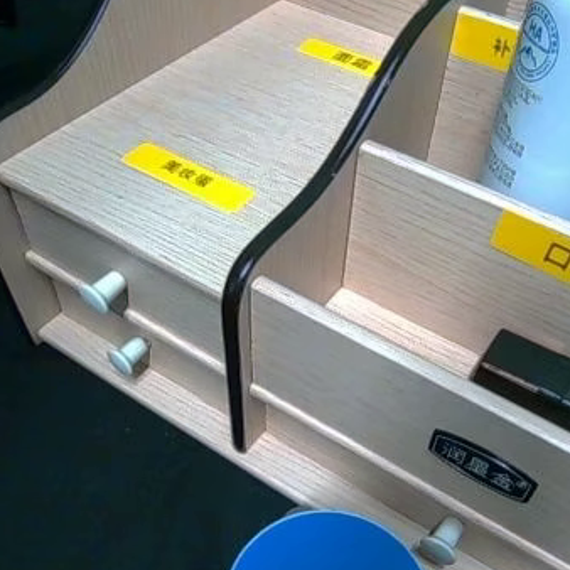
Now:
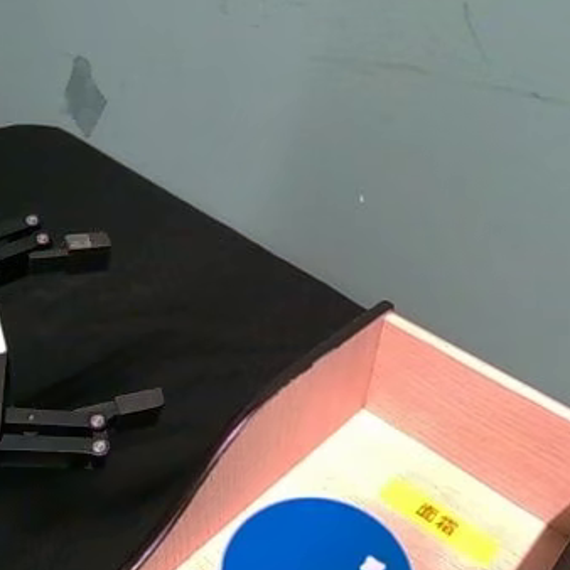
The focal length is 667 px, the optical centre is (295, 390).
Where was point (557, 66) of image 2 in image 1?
out of view
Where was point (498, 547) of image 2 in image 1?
hidden
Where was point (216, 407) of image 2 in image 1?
hidden
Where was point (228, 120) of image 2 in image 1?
out of view
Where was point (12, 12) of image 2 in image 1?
out of view
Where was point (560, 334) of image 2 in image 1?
out of view
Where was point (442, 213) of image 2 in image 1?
out of view
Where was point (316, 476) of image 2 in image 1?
[237, 41]
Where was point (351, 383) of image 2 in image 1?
out of view
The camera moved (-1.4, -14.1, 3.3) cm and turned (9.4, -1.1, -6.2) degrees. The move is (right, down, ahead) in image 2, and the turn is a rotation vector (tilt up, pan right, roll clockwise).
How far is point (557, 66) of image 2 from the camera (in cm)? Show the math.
In image 1: out of view, so can't triangulate
Estimated depth ≈ 34.2 cm
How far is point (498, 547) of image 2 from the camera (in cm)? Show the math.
In image 1: hidden, so can't triangulate
Estimated depth ≈ 26.0 cm
